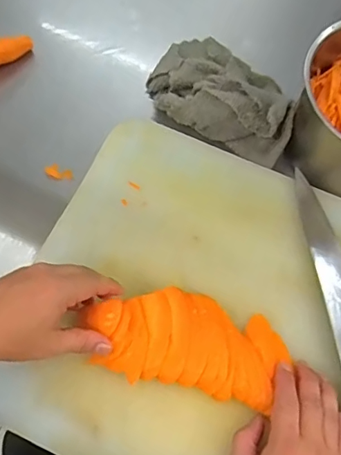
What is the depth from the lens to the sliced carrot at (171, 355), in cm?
44.4
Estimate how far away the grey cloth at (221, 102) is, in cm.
56.6
